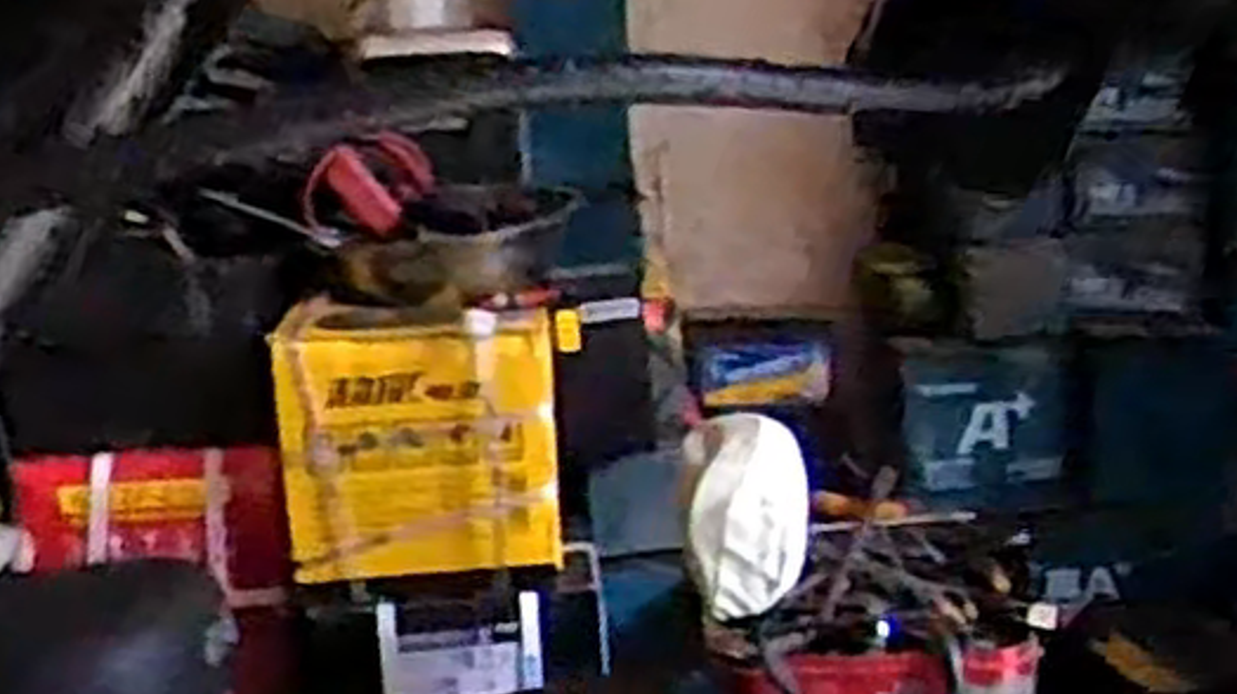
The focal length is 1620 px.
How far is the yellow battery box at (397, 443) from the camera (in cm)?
122.4
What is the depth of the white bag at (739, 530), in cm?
98.6
